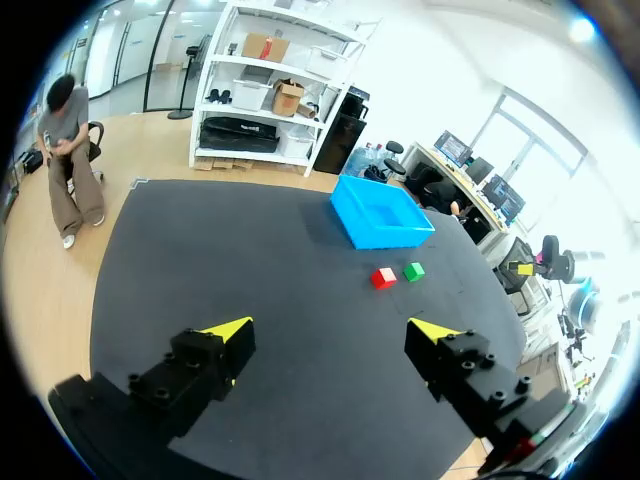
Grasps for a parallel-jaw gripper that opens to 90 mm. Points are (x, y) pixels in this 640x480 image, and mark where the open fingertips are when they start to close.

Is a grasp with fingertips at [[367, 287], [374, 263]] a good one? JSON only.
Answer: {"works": false, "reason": "slips"}

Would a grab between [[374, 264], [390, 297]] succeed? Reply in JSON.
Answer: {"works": true}

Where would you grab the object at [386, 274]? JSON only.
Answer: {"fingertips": [[371, 269], [392, 291]]}

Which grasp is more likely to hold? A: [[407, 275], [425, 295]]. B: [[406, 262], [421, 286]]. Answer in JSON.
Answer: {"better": "B", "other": "finger_hits_object"}

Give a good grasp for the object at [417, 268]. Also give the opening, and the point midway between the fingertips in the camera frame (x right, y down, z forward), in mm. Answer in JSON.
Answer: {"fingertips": [[403, 264], [420, 283]], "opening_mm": 59, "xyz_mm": [179, 64, 434]}

